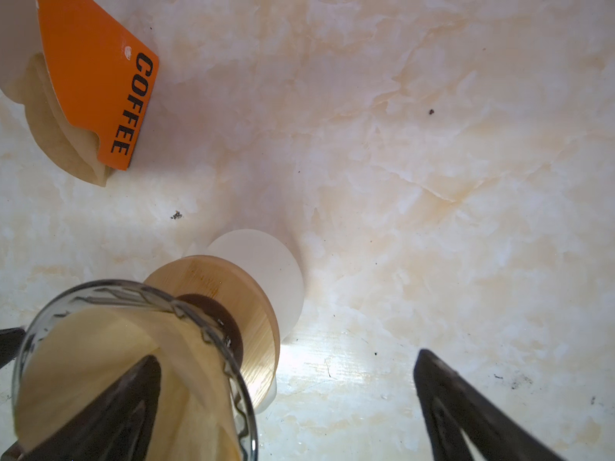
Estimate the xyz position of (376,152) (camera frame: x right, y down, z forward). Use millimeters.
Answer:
(58, -63, 225)

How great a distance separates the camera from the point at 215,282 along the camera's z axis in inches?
5.91

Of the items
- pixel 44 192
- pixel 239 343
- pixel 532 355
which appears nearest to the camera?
pixel 239 343

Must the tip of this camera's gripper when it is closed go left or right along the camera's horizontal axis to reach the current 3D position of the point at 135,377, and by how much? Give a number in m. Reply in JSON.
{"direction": "left", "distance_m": 0.045}

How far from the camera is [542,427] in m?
0.236

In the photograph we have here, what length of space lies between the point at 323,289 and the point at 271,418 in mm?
138

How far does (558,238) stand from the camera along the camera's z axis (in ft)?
0.715

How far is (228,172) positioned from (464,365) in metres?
0.263

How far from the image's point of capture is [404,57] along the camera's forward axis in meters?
0.213

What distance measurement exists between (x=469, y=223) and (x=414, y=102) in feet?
0.339

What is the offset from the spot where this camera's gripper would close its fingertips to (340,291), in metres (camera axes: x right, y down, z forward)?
(0.038, 0.006, 0.146)

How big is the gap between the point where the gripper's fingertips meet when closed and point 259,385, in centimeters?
7.2

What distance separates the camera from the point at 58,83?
154 mm

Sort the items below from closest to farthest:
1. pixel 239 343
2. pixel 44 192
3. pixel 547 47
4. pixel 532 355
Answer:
pixel 239 343 < pixel 547 47 < pixel 532 355 < pixel 44 192

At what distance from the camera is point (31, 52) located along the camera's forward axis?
14.5 centimetres

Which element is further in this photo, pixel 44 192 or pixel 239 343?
pixel 44 192

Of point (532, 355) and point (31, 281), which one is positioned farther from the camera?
point (31, 281)

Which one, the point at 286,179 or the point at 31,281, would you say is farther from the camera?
the point at 31,281

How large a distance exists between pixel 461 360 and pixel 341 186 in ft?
0.569

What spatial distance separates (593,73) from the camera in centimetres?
20.2

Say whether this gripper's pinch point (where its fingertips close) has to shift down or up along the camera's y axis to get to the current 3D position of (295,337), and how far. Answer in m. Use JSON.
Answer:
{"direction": "down", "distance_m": 0.049}

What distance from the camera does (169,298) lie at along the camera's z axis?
0.303 feet

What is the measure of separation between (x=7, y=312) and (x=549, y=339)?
0.567 m

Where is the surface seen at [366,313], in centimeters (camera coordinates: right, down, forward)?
(5.2, 6.9, 24.2)

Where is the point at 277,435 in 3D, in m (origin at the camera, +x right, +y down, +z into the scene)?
(-0.032, 0.192, 0.267)

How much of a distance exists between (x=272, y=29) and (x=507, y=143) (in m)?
0.215

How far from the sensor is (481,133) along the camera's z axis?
0.214m
